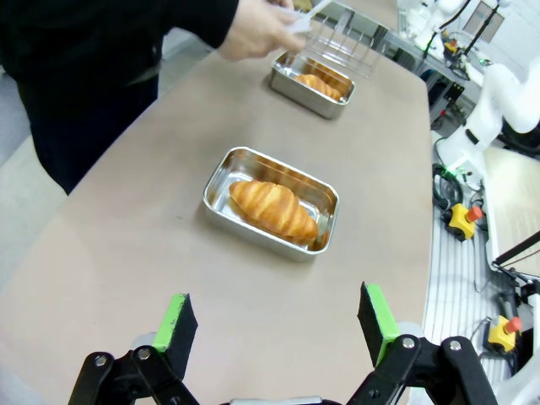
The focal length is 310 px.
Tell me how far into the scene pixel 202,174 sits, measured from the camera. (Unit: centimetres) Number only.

48.3

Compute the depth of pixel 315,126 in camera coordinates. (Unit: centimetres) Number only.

62.5

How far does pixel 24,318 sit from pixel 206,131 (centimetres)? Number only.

42.7

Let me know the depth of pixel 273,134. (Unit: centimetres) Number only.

57.6

